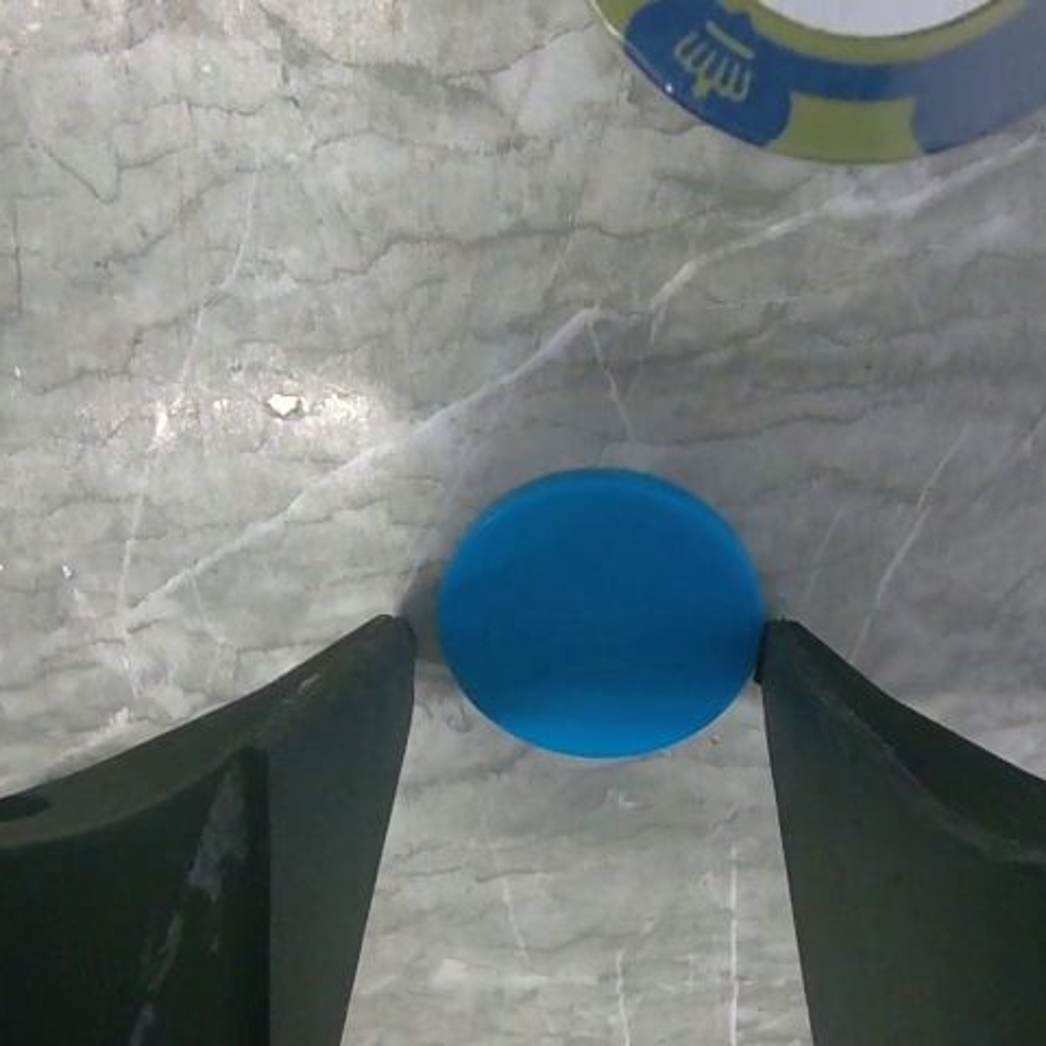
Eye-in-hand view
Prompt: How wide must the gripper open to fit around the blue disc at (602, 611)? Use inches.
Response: 2.0 inches

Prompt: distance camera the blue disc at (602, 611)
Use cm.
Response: 14.2 centimeters

